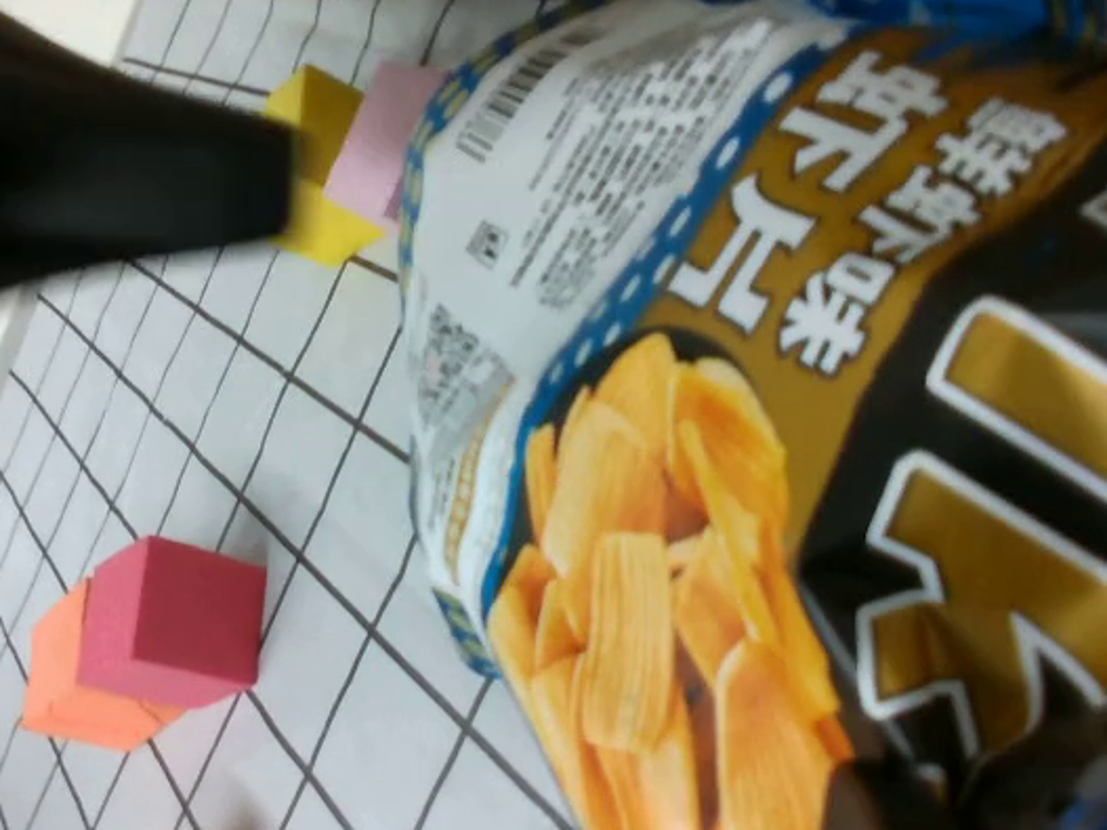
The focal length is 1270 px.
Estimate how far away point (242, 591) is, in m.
0.35
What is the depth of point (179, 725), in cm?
37.7
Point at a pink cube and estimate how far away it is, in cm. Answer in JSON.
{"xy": [175, 610], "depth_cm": 33.9}
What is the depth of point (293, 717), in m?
0.32
